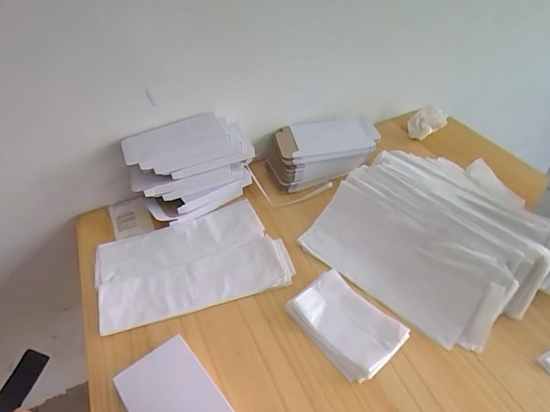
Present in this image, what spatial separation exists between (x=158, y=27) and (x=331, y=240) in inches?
13.96

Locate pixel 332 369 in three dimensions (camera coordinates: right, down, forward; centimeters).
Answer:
(6.6, 18.8, 43.3)

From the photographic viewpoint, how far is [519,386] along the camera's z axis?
40.8 cm

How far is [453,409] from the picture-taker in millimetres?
398

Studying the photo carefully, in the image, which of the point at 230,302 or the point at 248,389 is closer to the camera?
the point at 248,389

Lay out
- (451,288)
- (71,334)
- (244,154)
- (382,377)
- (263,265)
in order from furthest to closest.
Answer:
(71,334) > (244,154) > (263,265) > (451,288) > (382,377)

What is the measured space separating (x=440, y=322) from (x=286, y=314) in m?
0.188

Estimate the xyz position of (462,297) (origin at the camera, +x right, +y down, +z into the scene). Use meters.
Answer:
(0.228, 0.112, 0.458)

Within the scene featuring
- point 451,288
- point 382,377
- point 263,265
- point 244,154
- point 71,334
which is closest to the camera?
point 382,377

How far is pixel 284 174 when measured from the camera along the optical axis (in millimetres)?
636

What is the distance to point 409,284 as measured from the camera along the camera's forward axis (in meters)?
0.496

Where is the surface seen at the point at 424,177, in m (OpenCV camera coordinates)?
(0.226, -0.044, 0.568)

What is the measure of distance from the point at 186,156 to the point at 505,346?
0.480 meters

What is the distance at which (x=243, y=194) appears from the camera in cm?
64.7

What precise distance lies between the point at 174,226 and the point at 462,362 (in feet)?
1.435

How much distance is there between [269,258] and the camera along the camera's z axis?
1.774 ft

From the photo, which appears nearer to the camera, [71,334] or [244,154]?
[244,154]

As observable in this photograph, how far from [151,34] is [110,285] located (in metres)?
0.333

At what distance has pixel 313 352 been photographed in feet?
1.466

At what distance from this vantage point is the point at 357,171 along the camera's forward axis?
58.8 centimetres

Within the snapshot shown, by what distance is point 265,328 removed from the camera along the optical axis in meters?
0.469

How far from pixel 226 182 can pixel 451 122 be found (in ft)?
1.462

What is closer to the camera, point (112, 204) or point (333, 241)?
point (333, 241)
